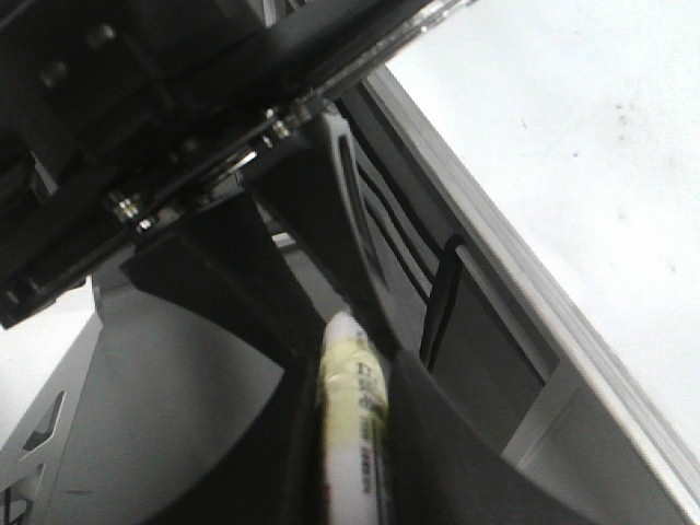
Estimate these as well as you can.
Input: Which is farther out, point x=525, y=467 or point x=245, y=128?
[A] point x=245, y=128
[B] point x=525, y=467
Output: [B] point x=525, y=467
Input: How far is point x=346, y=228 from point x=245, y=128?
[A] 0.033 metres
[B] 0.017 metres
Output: [A] 0.033 metres
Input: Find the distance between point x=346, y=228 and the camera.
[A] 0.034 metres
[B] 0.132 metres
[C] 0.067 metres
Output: [B] 0.132 metres
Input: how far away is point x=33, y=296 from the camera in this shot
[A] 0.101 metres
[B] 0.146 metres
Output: [B] 0.146 metres
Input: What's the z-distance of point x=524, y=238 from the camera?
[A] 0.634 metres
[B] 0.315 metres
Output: [B] 0.315 metres
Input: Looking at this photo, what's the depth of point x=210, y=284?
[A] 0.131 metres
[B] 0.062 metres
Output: [A] 0.131 metres
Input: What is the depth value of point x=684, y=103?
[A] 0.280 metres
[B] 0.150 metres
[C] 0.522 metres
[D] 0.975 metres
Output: [A] 0.280 metres
